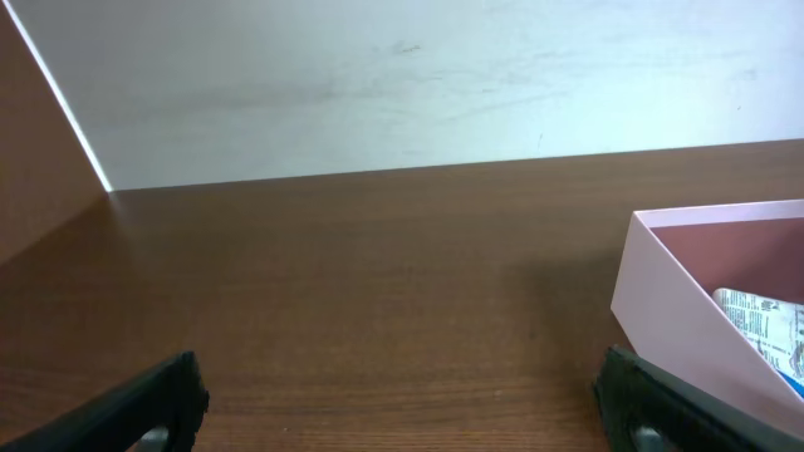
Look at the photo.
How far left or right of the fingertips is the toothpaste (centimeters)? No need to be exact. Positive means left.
-24
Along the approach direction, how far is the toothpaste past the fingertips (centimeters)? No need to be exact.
14
